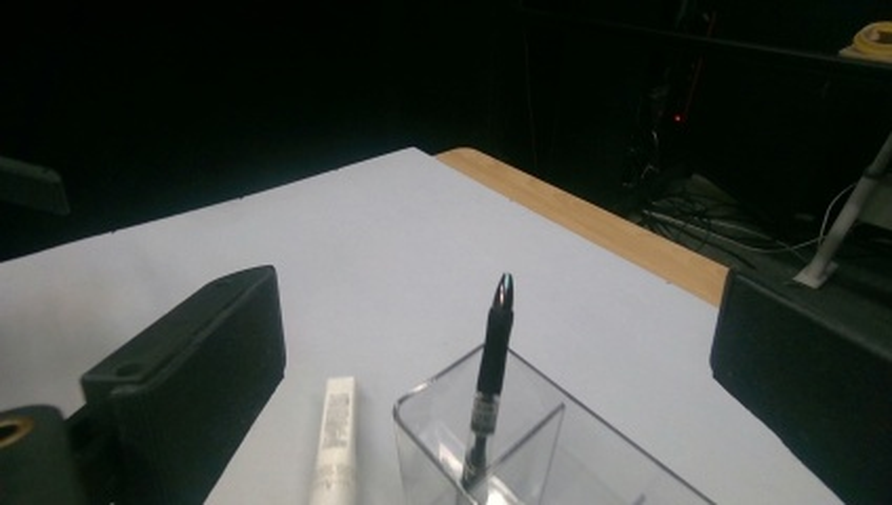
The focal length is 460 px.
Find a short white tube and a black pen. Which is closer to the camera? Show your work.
Short white tube: at (335, 457), depth ≈ 24.9 cm
Black pen: at (491, 377), depth ≈ 20.5 cm
Compare the depths: 20.5 < 24.9
Closer to the camera: black pen
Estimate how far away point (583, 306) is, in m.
0.393
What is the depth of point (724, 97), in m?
1.737
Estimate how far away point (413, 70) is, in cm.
118.0
